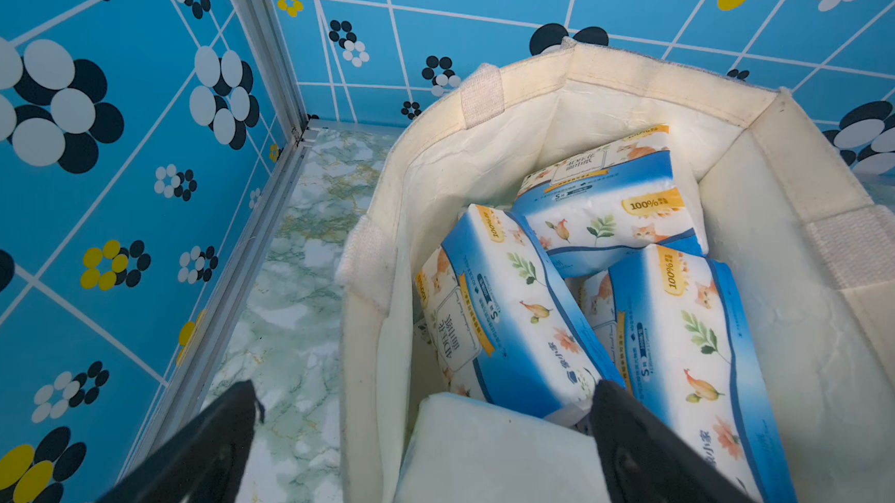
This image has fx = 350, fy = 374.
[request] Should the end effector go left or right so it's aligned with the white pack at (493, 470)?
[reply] right
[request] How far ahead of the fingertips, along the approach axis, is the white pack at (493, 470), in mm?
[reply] 25
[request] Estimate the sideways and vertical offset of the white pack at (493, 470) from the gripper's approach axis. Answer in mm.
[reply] 34 to the right, 82 down
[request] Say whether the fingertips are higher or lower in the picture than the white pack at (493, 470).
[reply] higher
